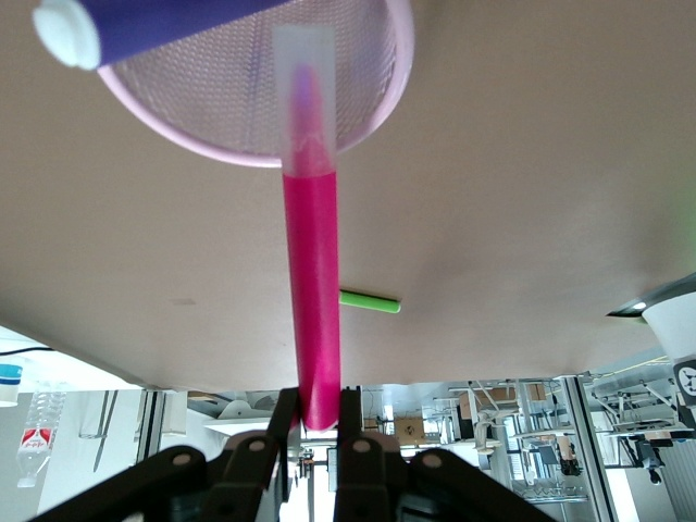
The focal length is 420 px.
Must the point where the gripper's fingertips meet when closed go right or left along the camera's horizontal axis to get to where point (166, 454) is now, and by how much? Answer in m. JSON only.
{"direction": "left", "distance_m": 0.038}

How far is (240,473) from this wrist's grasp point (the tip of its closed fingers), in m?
0.061

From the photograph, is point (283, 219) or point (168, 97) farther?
point (283, 219)

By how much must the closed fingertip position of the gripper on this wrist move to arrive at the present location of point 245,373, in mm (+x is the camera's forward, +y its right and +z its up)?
(799, -231, -194)

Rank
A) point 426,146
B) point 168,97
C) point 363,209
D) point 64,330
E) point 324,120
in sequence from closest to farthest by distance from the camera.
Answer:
point 324,120, point 168,97, point 426,146, point 363,209, point 64,330

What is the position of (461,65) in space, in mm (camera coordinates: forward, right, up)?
(234, 62, 110)

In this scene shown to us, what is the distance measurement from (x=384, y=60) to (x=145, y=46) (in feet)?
0.219

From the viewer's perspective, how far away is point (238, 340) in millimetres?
724

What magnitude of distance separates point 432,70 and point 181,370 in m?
0.865

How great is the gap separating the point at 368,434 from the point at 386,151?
0.218m

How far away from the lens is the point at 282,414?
0.139 m

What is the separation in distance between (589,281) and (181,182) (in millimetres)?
493

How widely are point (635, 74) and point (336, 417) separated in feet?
0.842

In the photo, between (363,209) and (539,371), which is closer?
(363,209)

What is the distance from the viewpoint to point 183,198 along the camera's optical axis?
0.338 metres

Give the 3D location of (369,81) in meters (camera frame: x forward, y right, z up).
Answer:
(0.136, 0.006, 0.059)

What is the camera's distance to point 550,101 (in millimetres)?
260

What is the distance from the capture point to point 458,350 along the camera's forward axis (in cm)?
85.0

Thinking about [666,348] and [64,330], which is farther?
[64,330]

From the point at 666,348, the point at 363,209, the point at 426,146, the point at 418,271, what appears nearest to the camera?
the point at 426,146

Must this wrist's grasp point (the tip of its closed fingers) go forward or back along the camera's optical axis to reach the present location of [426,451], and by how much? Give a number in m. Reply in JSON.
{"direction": "back", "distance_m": 0.052}

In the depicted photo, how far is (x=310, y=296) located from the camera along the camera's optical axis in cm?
11.4

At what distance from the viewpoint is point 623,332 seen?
0.773 metres

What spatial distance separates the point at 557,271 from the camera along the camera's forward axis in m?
0.501

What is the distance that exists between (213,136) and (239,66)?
0.088 feet

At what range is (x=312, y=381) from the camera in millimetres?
132

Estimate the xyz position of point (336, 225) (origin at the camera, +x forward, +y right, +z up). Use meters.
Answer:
(0.111, -0.004, 0.010)
